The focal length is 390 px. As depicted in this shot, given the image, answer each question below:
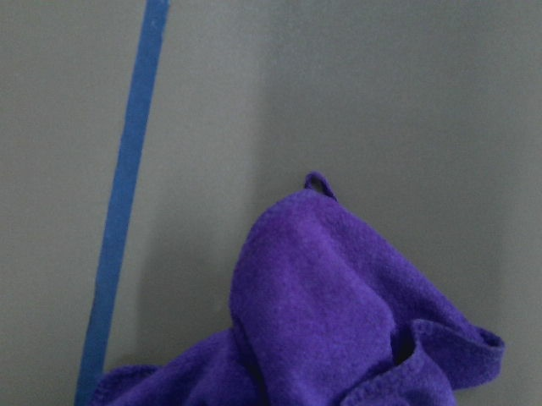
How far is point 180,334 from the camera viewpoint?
0.570ft

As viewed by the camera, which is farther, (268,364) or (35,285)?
(35,285)

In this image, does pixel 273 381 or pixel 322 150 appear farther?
pixel 322 150

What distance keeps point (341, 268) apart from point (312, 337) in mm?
27

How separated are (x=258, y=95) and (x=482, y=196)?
10.9 cm

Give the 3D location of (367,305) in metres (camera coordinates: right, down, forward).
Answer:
(0.034, 0.037, 0.139)

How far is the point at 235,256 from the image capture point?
0.568ft

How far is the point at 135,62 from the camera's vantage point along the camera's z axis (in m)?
0.170

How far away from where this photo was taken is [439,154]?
173 millimetres

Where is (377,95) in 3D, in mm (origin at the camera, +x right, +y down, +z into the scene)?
(46, -47, 172)

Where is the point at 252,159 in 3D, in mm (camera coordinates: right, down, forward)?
(-8, -19, 172)

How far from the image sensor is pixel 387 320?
14.0 cm

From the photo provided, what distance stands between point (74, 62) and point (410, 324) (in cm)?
17.6

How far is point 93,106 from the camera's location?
0.560 feet

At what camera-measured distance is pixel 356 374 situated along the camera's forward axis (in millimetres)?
130

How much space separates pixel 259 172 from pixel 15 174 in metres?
0.107

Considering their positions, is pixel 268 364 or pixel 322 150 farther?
pixel 322 150

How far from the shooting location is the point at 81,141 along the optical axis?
17.1 centimetres

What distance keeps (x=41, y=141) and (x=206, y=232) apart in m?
0.082

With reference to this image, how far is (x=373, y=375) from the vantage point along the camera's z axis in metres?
0.133

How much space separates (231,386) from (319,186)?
0.087 meters
